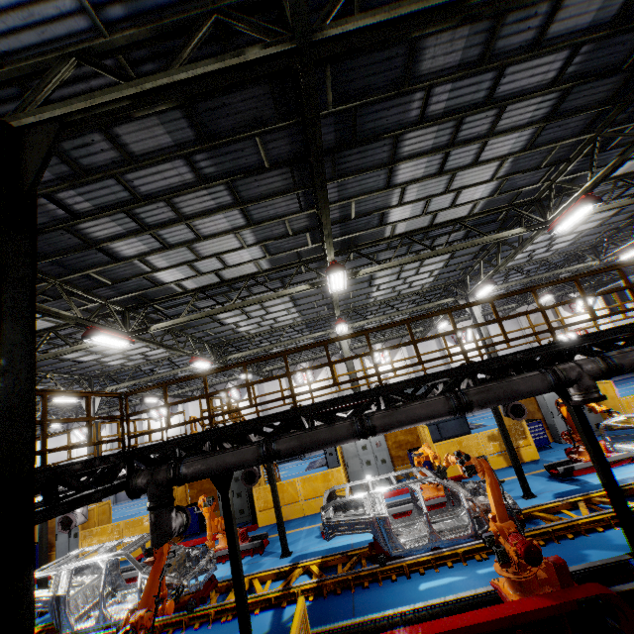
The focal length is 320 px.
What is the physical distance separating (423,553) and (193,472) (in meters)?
5.54

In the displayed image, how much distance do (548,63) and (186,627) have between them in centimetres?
1434

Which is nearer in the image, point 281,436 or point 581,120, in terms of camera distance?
point 281,436

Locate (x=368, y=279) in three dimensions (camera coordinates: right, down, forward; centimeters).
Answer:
(240, -175, 1494)

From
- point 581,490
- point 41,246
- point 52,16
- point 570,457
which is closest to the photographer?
point 52,16

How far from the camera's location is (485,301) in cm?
739

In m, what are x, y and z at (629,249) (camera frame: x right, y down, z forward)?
(15.69, -3.41, 15.91)

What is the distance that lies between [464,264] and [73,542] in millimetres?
23339

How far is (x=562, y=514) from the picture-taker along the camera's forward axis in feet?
26.9

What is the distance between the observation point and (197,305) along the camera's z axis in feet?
42.7

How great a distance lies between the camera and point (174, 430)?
32781 mm

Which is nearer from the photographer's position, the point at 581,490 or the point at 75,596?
the point at 75,596

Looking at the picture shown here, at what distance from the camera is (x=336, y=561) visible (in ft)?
27.8

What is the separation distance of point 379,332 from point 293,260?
1861 cm

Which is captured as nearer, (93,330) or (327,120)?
(327,120)

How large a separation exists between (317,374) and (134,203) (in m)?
27.6

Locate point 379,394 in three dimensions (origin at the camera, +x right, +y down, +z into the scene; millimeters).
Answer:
(1408, 1740, 7094)

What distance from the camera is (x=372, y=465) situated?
14719 millimetres

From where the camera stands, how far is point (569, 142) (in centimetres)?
859

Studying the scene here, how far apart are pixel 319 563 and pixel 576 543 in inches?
237

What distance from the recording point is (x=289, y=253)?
35.1 feet

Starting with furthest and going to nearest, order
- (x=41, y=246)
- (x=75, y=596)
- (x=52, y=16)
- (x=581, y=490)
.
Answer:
(x=581, y=490) → (x=75, y=596) → (x=41, y=246) → (x=52, y=16)

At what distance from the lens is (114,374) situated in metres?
20.0
